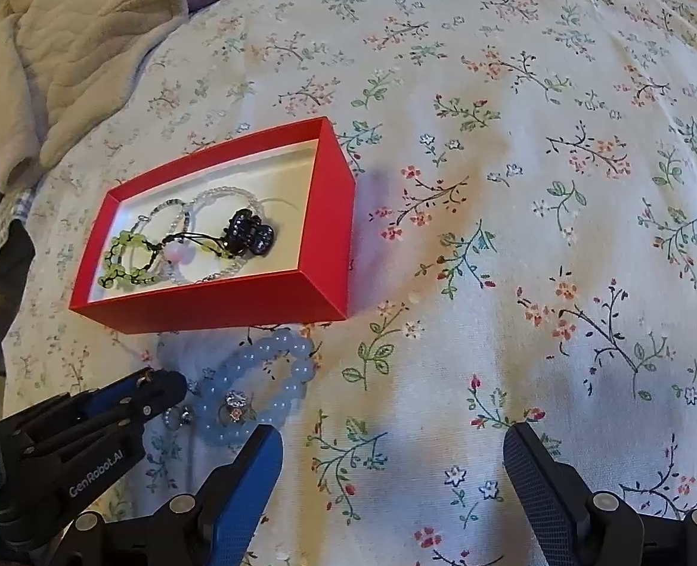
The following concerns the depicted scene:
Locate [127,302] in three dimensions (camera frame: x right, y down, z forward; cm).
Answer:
(-12.3, 0.6, 17.8)

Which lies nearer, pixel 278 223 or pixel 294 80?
pixel 278 223

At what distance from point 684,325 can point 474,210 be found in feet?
0.416

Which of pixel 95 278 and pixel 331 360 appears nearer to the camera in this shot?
pixel 331 360

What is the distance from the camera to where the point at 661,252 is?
0.142 m

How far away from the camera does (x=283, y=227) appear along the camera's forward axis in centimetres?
18.4

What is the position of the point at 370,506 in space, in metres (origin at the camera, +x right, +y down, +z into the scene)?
(0.008, 0.099, 0.141)

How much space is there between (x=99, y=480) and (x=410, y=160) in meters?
0.233

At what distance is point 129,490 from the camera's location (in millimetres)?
183

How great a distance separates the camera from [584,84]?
20.2 centimetres

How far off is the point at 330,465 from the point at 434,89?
0.252m

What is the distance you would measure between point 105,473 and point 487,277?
19.1cm

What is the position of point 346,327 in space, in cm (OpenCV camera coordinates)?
(-0.1, 2.2, 18.6)

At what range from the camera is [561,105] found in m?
0.200

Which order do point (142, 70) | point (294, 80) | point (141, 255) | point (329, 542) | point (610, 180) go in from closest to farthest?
point (329, 542) → point (610, 180) → point (141, 255) → point (294, 80) → point (142, 70)

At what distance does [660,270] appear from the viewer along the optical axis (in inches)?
5.48

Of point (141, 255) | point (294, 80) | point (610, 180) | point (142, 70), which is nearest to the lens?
point (610, 180)

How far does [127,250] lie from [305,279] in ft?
0.482

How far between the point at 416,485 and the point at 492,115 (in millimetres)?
222

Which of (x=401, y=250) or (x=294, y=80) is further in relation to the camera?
(x=294, y=80)

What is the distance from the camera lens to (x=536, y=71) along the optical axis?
0.216 meters

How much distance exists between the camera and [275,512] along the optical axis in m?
0.155

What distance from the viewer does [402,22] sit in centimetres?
28.1
